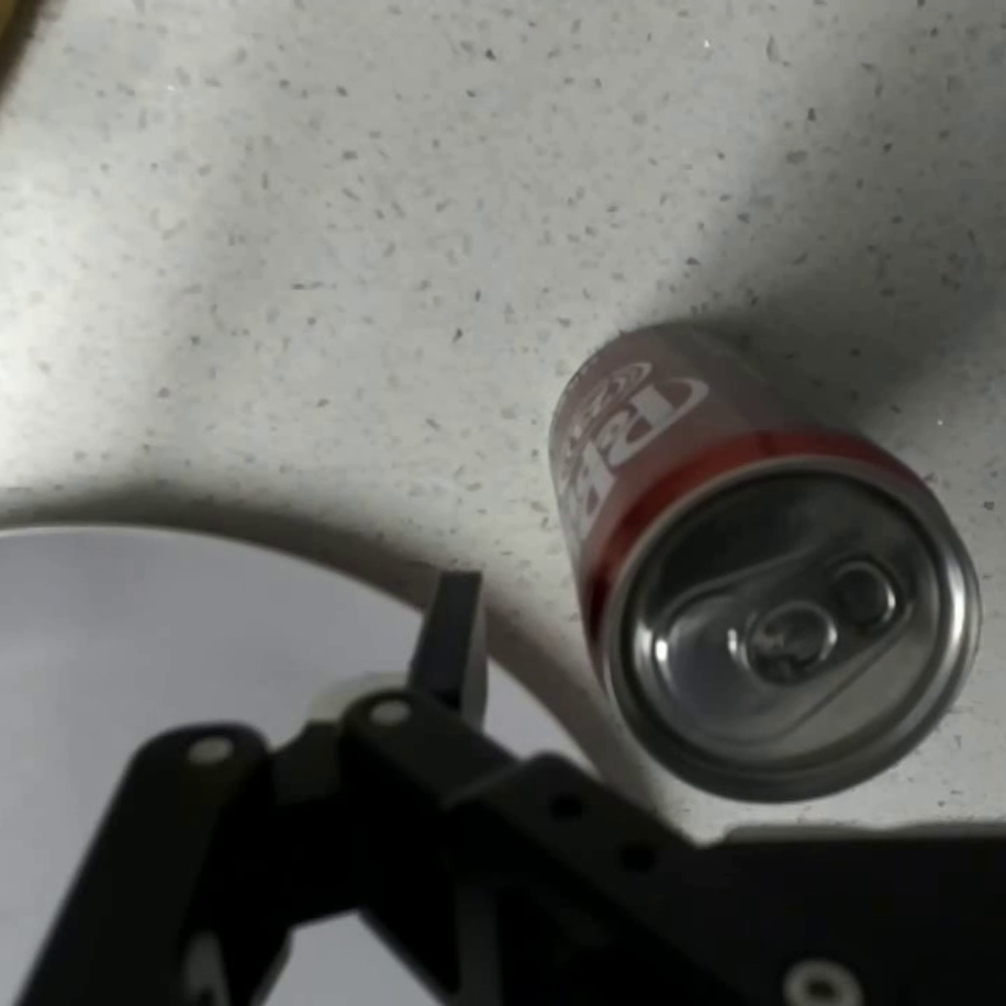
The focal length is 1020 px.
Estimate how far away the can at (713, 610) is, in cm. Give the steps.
Real size ≈ 5.0 cm
Opposite edges: (633, 731), (835, 429)
Apparent size = √((835 - 633)² + (731 - 429)²) = 363 px
Distance from the camera = focal length · real size / apparent size = 1020 · 5.0 / 363 = 14.0 cm
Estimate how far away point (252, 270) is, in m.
0.222
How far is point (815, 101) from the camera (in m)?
0.220
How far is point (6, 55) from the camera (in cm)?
20.5
